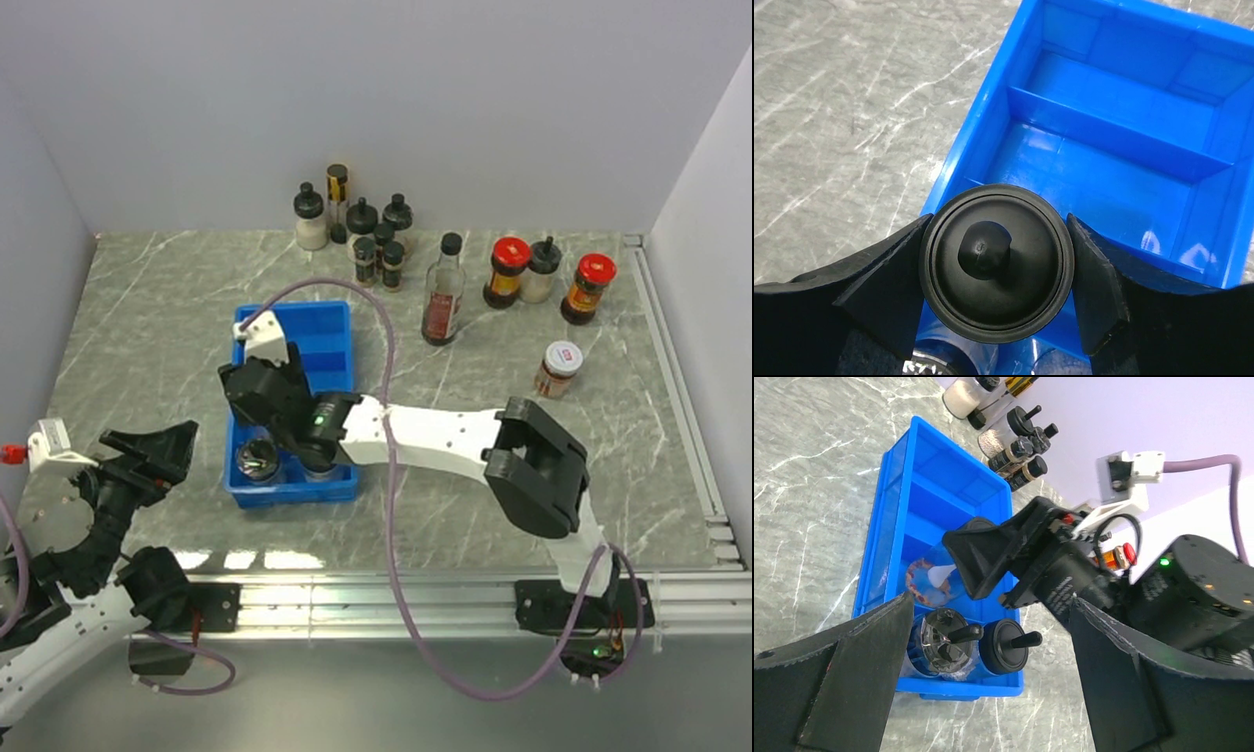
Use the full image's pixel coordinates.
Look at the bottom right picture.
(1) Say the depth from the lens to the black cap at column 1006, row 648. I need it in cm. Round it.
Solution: 34 centimeters from the camera.
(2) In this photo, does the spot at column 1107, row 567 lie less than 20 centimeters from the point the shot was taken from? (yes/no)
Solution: no
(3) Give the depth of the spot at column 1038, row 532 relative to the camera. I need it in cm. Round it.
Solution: 22 centimeters or so.
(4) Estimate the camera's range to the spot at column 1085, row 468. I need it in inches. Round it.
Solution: Roughly 33 inches.
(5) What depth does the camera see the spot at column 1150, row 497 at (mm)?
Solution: Depth: 947 millimeters.
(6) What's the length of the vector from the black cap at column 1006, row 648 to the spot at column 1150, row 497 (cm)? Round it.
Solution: Straight line: 82 centimeters.
